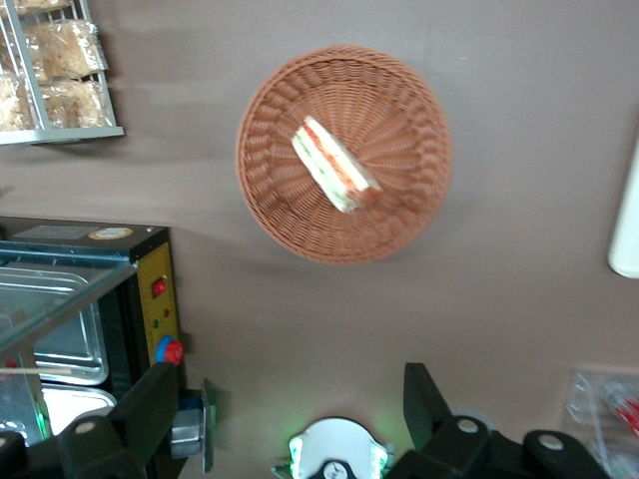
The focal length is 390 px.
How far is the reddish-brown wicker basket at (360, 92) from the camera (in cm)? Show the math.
Physical size ≈ 29.1 cm
Edges: (343, 46), (343, 263)
Size in the image = 263 - 46 = 217 px
Depth = focal length * physical size / size in the image = 390 * 29.1 / 217 = 52.3 cm
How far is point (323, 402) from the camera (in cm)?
72.6
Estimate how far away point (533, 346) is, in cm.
64.2
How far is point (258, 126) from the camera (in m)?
0.538
